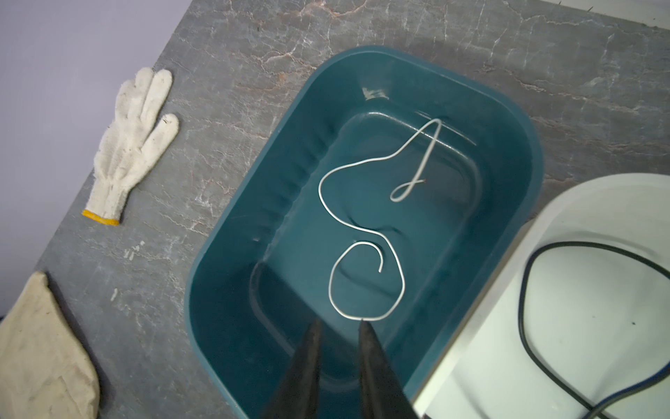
Q: In an unaltered print of this photo, which half, left or right, should you tell a friend to check for the white knit glove?
A: left B: right
A: A
Q: Turning the photo upside down by spinning it 180 degrees, on which side would the white knit glove appear, right or left?
A: right B: left
A: A
